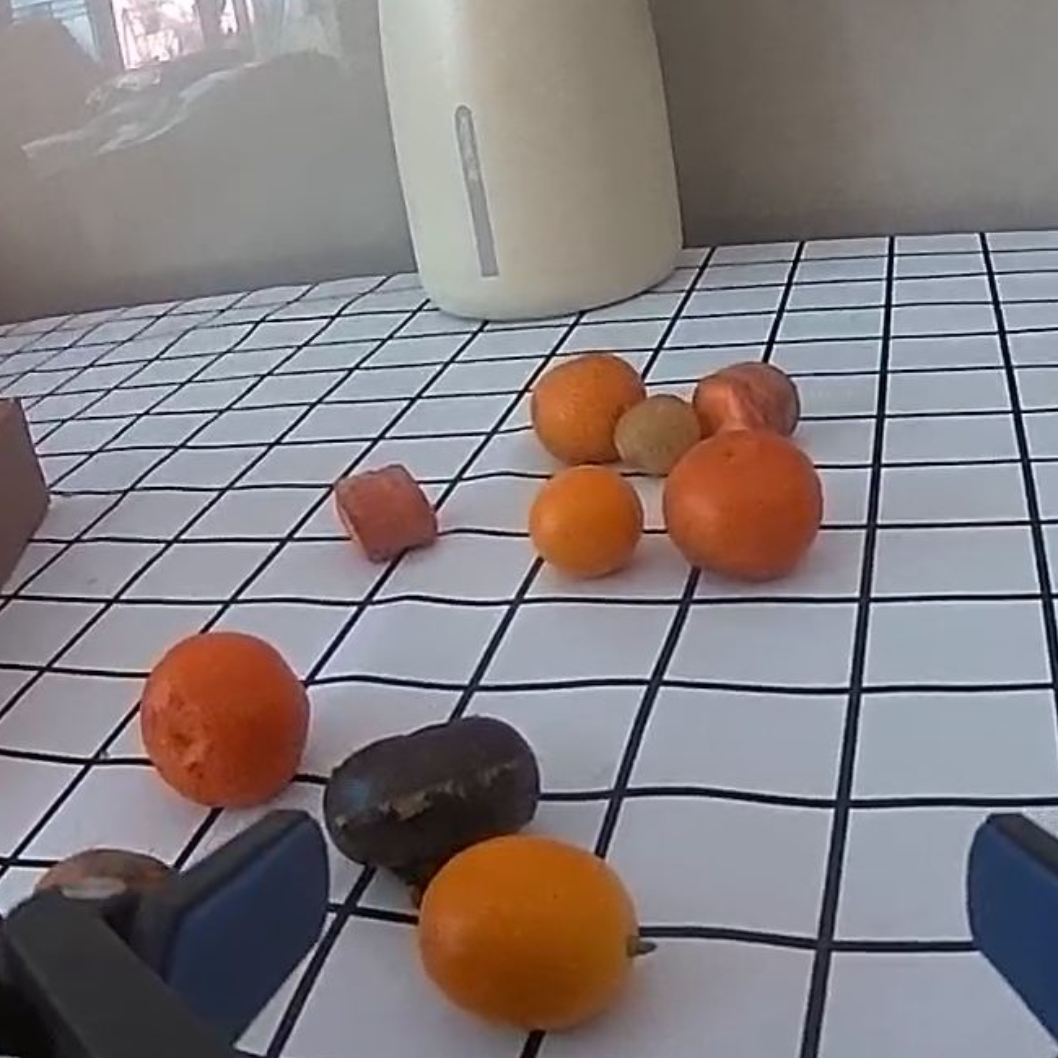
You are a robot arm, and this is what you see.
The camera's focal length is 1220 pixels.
Would you say the small orange at (524,925) is narrower than 16 mm?

No

If the cream thermos jug is the reference, is the small orange at (524,925) closer to the camera or farther away?

closer

The cream thermos jug stays where it is. Does the dark fruit at (407,800) need to move up or down in the image to get there?

up

Would getting the dark fruit at (407,800) to the cream thermos jug involve moving it closer to the camera or farther from the camera?

farther

To place the cream thermos jug at the small orange at (524,925), would a person move it down or up in the picture?

down

